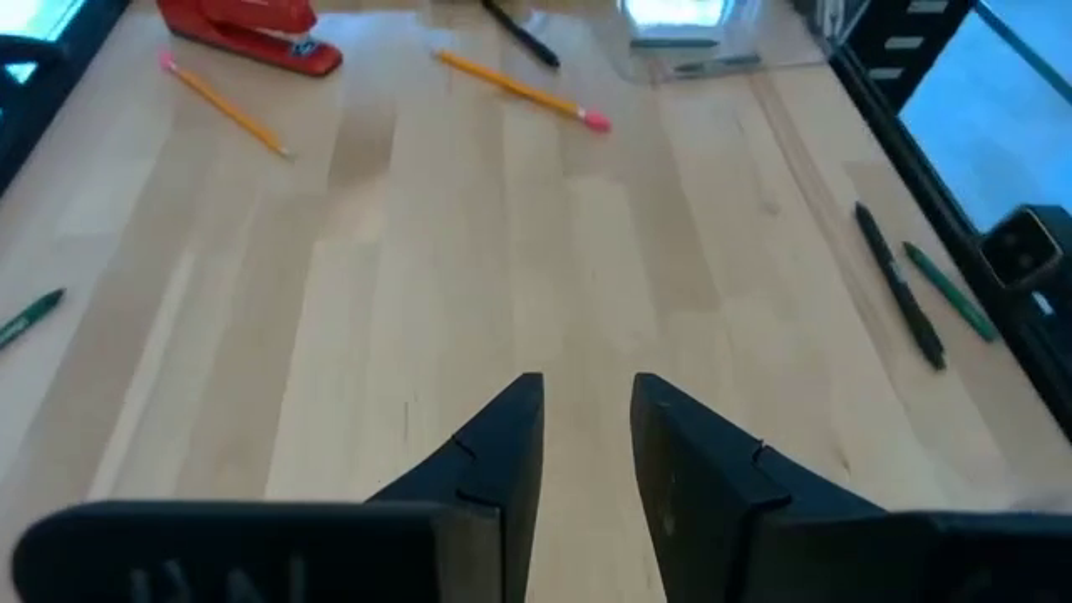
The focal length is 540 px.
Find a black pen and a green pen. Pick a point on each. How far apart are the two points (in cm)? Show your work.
Black pen: pixel (922, 327), depth ≈ 36.0 cm
Green pen: pixel (958, 300), depth ≈ 37.4 cm
Difference across the image ≈ 4.0 cm
Depth difference = 37.4 − 36.0 = 1.4 cm
Distance = √(difference across the image² + depth difference²) = √(4.0² + 1.4²) = 4.2 cm
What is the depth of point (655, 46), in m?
0.55
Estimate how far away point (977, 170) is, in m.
1.63
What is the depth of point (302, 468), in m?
0.30
